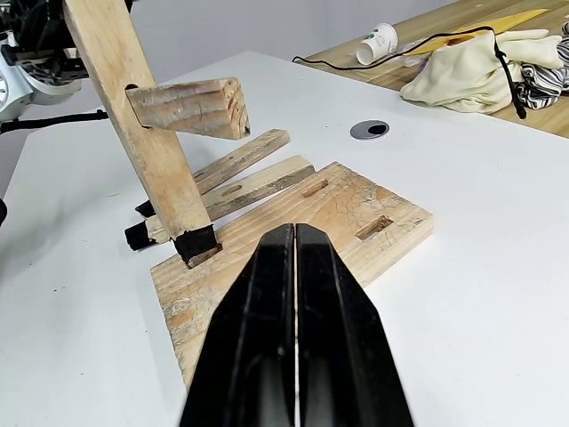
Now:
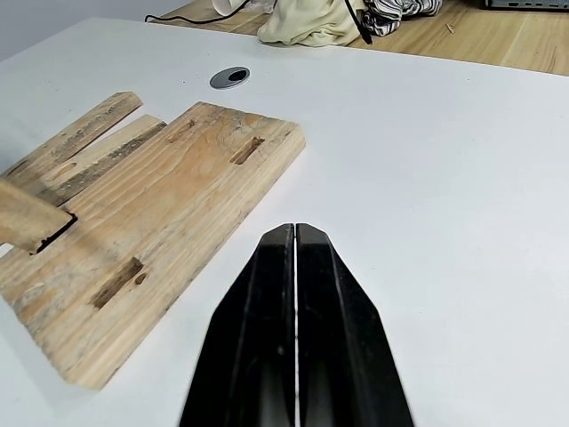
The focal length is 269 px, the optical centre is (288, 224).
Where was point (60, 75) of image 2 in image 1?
hidden
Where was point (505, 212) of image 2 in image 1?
out of view
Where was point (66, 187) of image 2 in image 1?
[231, 204]
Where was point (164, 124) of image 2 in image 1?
[311, 168]
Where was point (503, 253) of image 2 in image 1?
out of view
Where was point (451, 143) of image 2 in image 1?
out of view
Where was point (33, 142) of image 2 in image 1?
[204, 158]
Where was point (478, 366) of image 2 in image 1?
out of view
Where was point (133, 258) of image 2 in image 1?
hidden
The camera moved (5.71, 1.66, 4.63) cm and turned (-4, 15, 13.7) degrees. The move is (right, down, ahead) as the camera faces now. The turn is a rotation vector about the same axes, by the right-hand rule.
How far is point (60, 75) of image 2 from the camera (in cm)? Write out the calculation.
Same point in image 1: hidden, so can't triangulate
Depth by eye: about 52.0 cm
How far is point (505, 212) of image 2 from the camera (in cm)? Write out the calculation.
Same point in image 1: out of view, so can't triangulate
Depth by eye: about 18.9 cm
